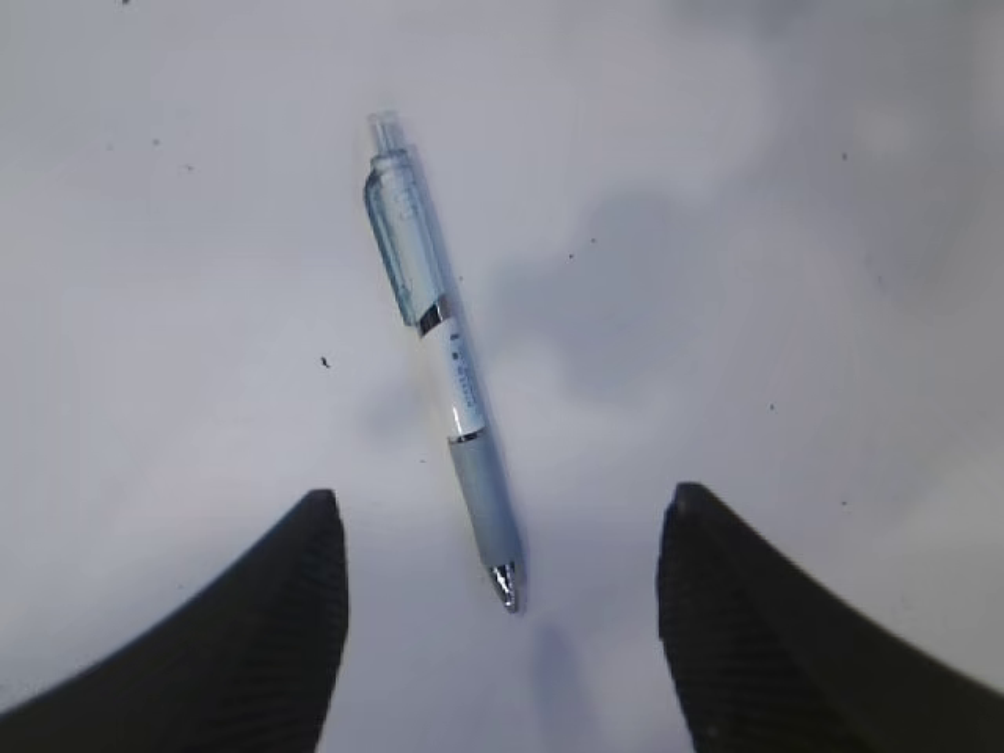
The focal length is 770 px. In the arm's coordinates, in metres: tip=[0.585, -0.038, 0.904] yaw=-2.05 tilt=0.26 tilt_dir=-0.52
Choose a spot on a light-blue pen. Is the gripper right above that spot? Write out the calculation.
Light-blue pen: pixel (440, 339)
Going straight down, the gripper lands at: (486, 369)
Error right in the picture ≈ -0.013 m
Error up in the picture ≈ 0.010 m
Picture right, in the arm's axes = (cos(yaw), sin(yaw)) = (cos(-2.05), sin(-2.05)) = (-0.461, -0.887)
Picture up, in the arm's axes = (-sin(yaw), cos(yaw)) = (0.887, -0.461)
Move = error right × picture right + error up × picture up = -0.013 × (-0.461, -0.887) + 0.010 × (0.887, -0.461) = (0.015, 0.007) m
Target = tip + move = (0.585, -0.038) + (0.015, 0.007) = (0.600, -0.031) m
Length of the move = √(0.015² + 0.007²) = 0.017 m
Lined up (within 0.02 m)? 0.017 < 0.02, so yes
